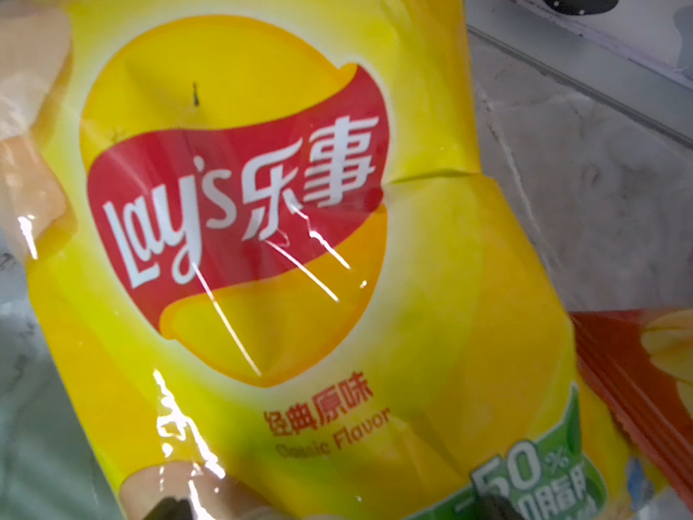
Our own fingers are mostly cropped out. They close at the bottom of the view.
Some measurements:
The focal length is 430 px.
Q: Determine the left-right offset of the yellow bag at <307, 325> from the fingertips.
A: Left by 0.3 inches
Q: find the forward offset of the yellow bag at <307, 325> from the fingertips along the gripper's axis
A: 0.6 inches
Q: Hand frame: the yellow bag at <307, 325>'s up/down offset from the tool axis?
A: Up by 1.4 inches
